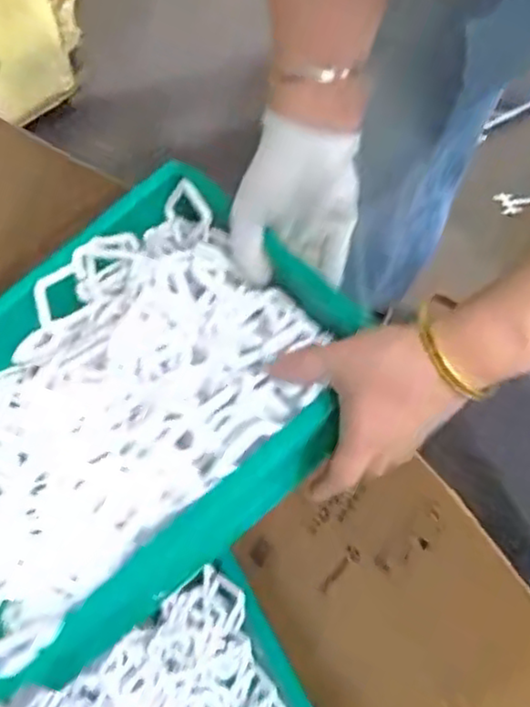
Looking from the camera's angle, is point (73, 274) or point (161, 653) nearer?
point (73, 274)

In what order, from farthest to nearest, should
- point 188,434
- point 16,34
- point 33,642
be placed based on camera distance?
point 16,34 → point 188,434 → point 33,642

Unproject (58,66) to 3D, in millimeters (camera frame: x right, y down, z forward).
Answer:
(-421, -585, 1379)

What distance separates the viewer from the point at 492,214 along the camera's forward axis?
150.1cm

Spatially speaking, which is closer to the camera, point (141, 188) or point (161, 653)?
point (141, 188)

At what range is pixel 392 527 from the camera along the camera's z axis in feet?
1.963

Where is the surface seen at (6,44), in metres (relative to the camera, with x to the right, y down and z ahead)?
(-0.534, -0.638, 1.390)

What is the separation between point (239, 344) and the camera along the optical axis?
50.7 cm

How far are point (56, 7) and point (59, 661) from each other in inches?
52.51

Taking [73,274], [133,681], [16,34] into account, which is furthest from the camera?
[16,34]

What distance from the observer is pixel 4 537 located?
48.4 centimetres

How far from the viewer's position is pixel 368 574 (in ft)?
2.058

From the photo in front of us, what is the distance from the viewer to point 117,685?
650mm

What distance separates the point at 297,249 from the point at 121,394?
175 millimetres

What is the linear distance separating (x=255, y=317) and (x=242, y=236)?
0.061 m

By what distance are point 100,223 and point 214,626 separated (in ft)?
1.395

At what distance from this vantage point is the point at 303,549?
68.6 centimetres

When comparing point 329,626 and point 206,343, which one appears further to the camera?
point 329,626

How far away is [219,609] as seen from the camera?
0.710m

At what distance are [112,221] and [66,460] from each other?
20.0cm

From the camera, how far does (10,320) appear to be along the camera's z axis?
55.1 cm

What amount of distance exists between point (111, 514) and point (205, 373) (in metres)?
0.119

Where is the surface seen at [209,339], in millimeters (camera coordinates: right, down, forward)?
(-41, -10, 503)
